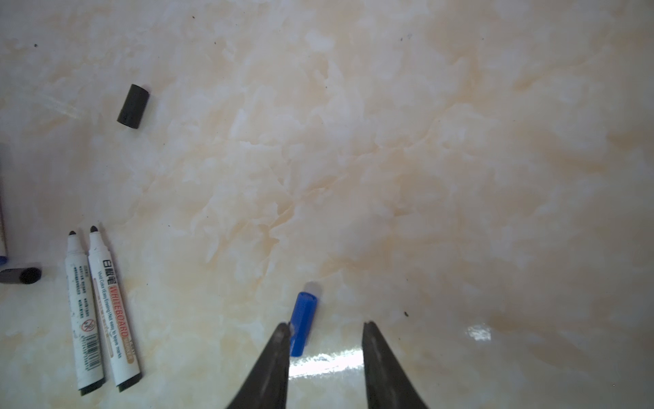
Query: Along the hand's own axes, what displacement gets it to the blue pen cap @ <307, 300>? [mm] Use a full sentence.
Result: The TCP reaches the blue pen cap @ <307, 300> after a tool-frame translation of 9 mm to the left, 29 mm down and 43 mm forward.
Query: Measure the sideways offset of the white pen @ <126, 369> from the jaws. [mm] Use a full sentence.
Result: To be in line with the white pen @ <126, 369>, the fingertips should slide 147 mm to the left.
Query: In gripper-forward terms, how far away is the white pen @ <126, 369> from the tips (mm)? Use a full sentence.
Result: Moving straight along its axis, the tool tip reaches the level of the white pen @ <126, 369> after 41 mm.
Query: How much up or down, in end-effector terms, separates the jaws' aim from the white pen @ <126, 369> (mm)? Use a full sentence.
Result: On the wrist cam picture, the white pen @ <126, 369> is away from where the fingers aim, vertically, by 91 mm down.
